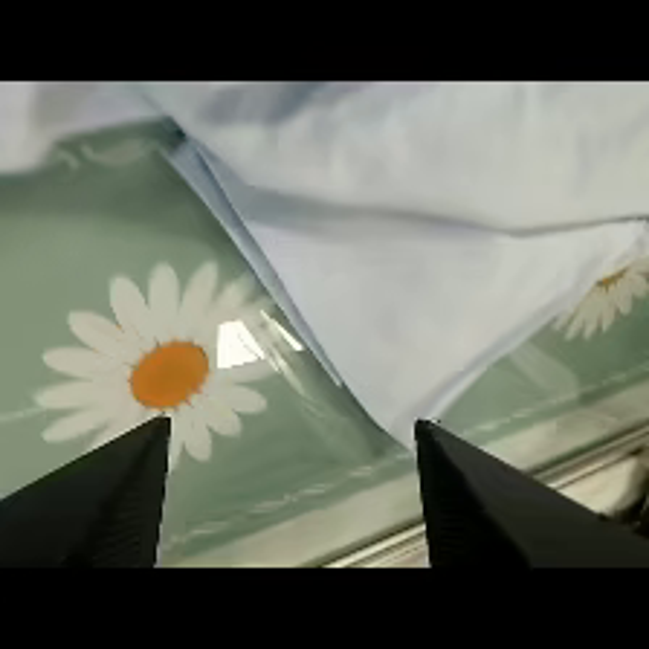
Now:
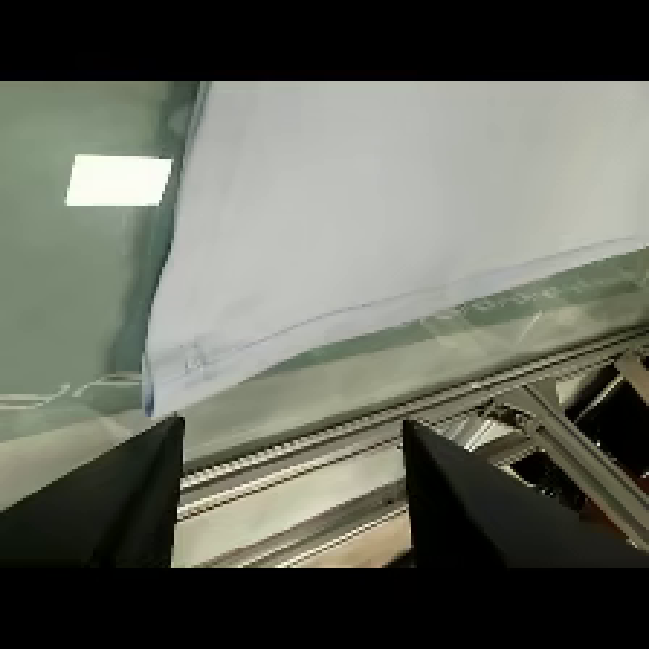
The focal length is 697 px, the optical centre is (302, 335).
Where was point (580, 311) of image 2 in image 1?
[554, 427]
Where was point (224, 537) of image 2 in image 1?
out of view
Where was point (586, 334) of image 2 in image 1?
[586, 440]
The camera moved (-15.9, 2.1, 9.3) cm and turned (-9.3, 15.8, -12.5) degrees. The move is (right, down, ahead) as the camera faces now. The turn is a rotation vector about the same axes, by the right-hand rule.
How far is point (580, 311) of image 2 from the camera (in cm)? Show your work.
Match in image 1: (554, 427)
Lens distortion: small
Without the rotation = (554, 427) rotated by (9.3, -15.8, 12.5) degrees = (339, 340)
Disparity in x = 339 − 580 = -241 px
Pixels from centre = 339 − 302 = 37 px
Depth = (focal length × move right − pixels from centre × move ahead) ÷ disparity = (697 × (-15.9) − 37 × 9.3) ÷ (-241) = (-11082.3 − 344.1) ÷ (-241) = -11426.4 ÷ (-241) = 47.4 cm
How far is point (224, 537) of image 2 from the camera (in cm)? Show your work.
Match in image 1: out of view, so can't triangulate
Depth by eye ≈ 38.5 cm
